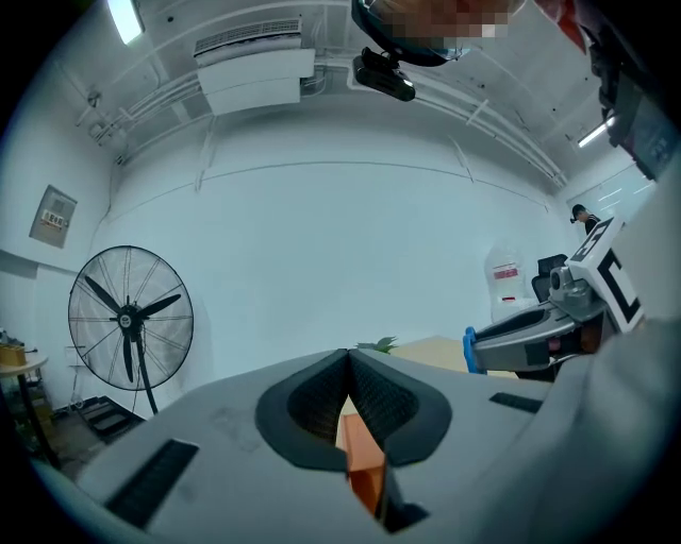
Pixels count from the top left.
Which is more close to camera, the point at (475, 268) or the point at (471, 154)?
The point at (475, 268) is the nearer one.
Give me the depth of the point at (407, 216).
It's about 108.2 cm away.
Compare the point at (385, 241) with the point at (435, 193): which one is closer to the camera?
The point at (385, 241) is closest.
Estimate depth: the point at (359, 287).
Estimated at 93.6 cm.
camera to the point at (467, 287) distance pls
104.3 cm or so.
